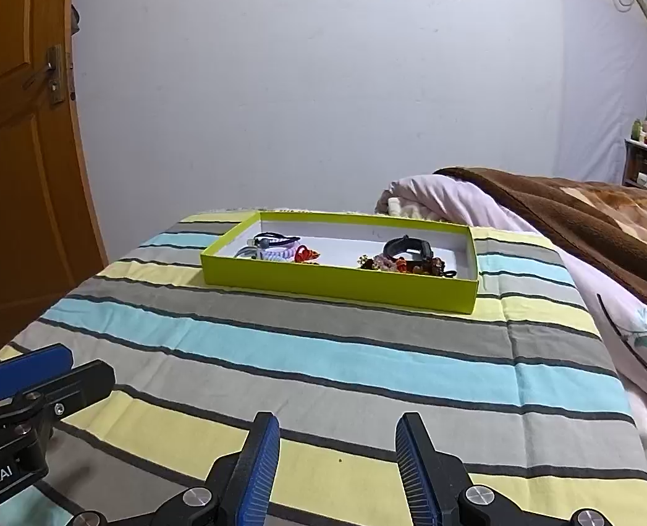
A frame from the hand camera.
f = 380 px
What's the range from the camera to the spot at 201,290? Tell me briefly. The z-distance from the camera to the spot at 201,290 is 0.391 m.
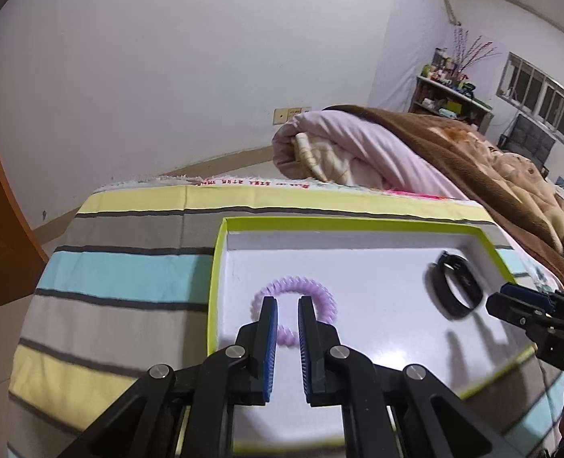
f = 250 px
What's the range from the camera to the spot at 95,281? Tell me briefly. The z-distance from the camera to the spot at 95,281 is 0.157 m.
